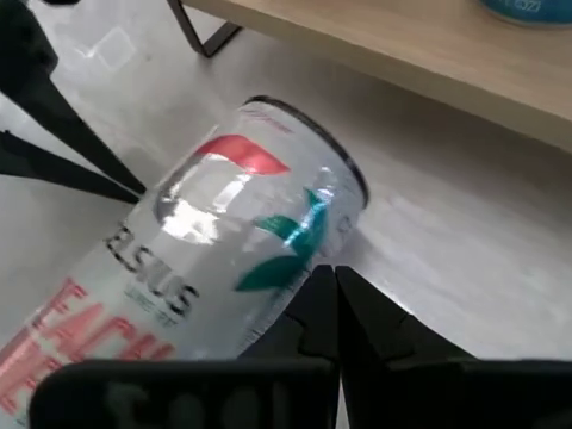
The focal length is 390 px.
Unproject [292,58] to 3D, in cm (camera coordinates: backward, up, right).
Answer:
(-20.8, 8.4, 0.4)

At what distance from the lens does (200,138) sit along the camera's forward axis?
0.643ft

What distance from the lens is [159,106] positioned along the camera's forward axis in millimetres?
214

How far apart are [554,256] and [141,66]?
0.233 m

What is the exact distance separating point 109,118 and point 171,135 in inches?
1.82

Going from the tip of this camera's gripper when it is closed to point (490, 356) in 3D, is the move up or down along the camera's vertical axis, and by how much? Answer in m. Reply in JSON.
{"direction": "down", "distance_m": 0.027}

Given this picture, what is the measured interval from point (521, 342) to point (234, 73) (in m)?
0.182

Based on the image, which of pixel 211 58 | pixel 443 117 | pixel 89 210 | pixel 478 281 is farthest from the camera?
pixel 211 58

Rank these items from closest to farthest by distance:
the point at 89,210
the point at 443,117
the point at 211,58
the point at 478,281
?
1. the point at 478,281
2. the point at 443,117
3. the point at 89,210
4. the point at 211,58

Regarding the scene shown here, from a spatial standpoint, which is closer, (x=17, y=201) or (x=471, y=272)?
(x=471, y=272)

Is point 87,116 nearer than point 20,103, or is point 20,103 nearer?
point 20,103

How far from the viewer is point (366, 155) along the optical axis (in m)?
0.167

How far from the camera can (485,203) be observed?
14.4 centimetres

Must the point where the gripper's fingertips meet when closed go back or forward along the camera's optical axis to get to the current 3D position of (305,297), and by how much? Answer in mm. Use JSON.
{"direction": "back", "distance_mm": 26}

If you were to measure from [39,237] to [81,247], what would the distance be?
2.6 centimetres

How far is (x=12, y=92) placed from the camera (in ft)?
0.449

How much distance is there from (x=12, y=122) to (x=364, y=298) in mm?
252

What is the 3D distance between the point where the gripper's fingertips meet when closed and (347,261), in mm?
42

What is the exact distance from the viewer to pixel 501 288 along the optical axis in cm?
13.0

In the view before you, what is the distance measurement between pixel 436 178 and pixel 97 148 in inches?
5.35

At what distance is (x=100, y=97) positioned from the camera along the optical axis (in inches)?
9.12

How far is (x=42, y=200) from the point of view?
7.92 inches

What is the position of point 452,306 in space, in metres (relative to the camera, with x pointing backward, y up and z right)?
(-0.131, -0.032, 0.058)

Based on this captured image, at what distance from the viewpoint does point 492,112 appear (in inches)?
4.65

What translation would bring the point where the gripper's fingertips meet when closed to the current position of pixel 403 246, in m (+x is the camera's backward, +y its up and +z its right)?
(-0.037, 0.007, 0.030)

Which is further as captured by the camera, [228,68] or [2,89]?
[228,68]

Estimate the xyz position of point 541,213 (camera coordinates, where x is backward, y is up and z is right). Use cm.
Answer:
(-13.8, 0.0, 9.4)
